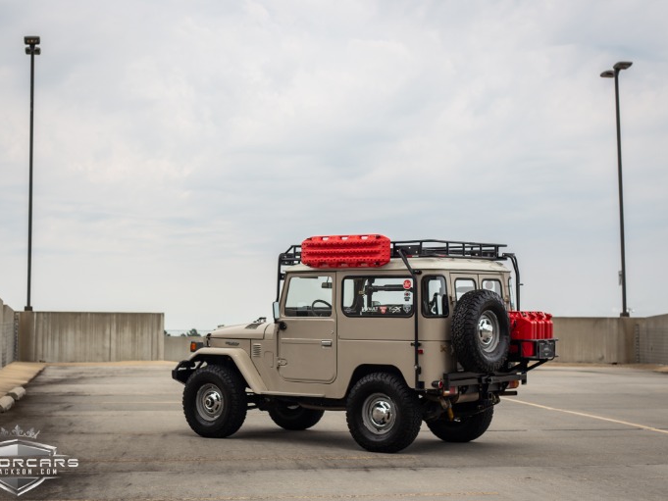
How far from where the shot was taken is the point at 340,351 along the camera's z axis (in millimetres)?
13665

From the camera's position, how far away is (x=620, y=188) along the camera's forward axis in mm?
41736

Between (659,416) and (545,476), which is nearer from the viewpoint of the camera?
(545,476)

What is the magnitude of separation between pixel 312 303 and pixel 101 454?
11.8 feet

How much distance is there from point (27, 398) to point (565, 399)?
12.3 metres

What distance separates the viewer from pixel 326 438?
48.6ft

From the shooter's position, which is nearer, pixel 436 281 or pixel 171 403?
pixel 436 281

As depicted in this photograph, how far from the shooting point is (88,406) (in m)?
20.0

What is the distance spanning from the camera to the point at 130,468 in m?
11.6

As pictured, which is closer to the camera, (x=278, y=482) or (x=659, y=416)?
(x=278, y=482)

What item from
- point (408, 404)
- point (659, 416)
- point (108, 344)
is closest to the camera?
point (408, 404)

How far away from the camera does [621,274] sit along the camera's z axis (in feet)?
137

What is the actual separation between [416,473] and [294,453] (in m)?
2.24

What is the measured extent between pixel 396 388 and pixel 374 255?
1827 millimetres

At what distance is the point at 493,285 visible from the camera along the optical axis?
14.0m

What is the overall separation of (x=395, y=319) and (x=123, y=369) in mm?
23887

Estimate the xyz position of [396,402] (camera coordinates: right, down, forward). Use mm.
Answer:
(821, 1990, 12852)

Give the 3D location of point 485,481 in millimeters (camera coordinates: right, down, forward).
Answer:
(1669, 2558, 10859)

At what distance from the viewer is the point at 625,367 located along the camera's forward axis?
39043 mm

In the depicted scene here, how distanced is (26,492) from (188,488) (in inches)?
64.6

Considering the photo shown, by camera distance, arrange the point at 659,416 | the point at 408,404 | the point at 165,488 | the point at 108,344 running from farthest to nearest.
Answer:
the point at 108,344 > the point at 659,416 > the point at 408,404 > the point at 165,488

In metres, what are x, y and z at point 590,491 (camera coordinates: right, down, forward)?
(2.68, 2.53, 10.30)

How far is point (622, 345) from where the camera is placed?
4089 centimetres
